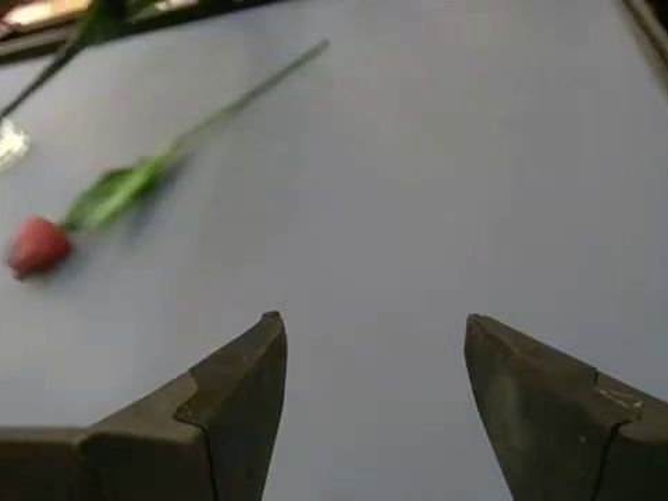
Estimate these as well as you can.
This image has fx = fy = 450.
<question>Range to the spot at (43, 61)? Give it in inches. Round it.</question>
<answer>roughly 22in</answer>
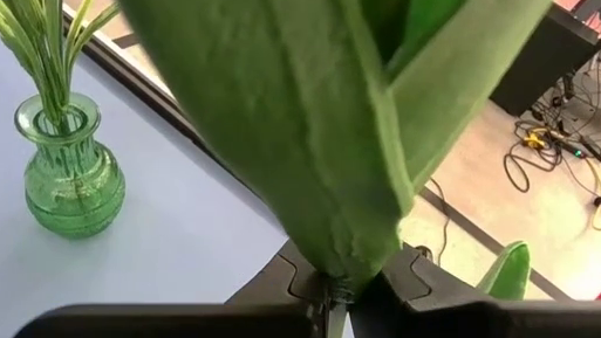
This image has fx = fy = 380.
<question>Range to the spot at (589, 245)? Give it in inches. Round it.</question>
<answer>roughly 73in</answer>
